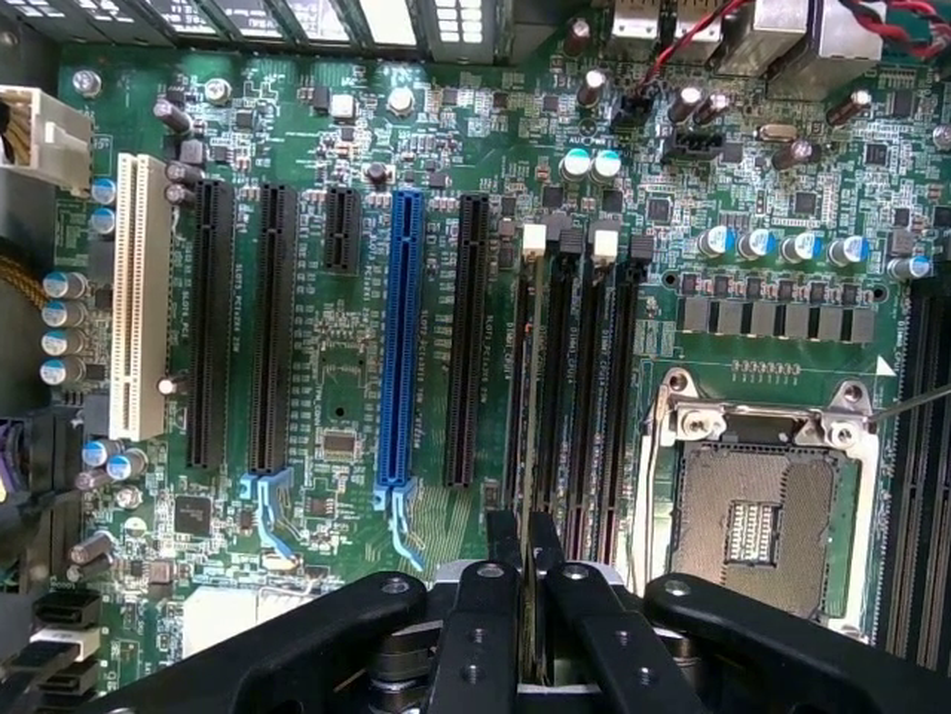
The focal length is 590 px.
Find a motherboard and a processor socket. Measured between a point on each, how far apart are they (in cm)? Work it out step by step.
Motherboard: at (342, 402), depth ≈ 19.0 cm
Processor socket: at (751, 519), depth ≈ 18.8 cm
Gap across the image ≈ 13.7 cm
Depth gap = 19.0 - 18.8 = 0.2 cm
Straight-line distance = √(gap across the image² + depth gap²) = √(13.7² + 0.2²) = 13.7 cm
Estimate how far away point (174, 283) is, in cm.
18.8
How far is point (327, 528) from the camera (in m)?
0.192
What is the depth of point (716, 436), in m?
0.186
